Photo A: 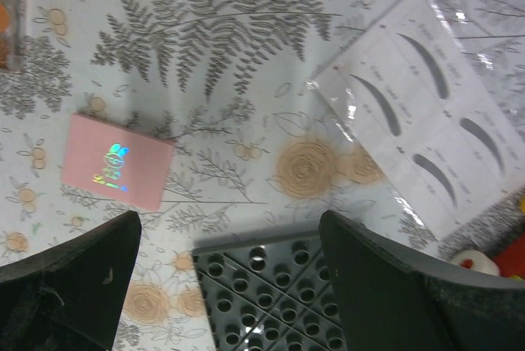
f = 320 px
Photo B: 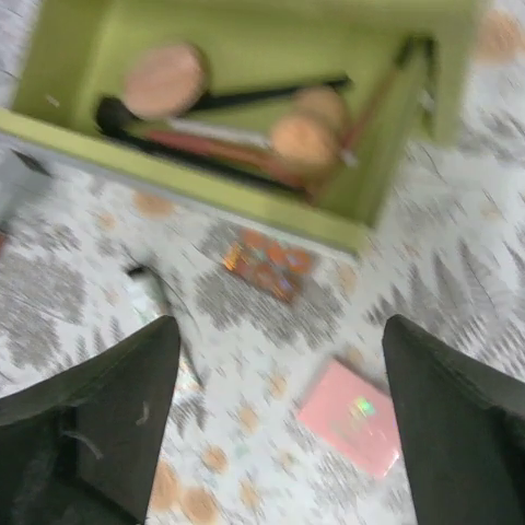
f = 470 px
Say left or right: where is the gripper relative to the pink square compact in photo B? left
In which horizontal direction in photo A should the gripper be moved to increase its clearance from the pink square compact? right
